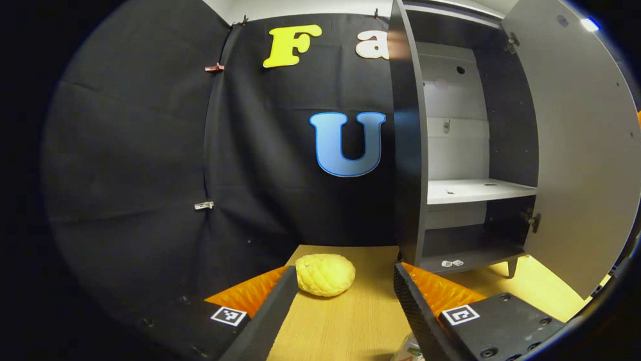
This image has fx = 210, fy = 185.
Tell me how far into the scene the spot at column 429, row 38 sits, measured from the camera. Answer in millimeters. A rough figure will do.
498
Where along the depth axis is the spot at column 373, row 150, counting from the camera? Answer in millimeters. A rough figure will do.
806
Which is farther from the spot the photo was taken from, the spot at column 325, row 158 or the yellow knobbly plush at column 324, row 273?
spot at column 325, row 158
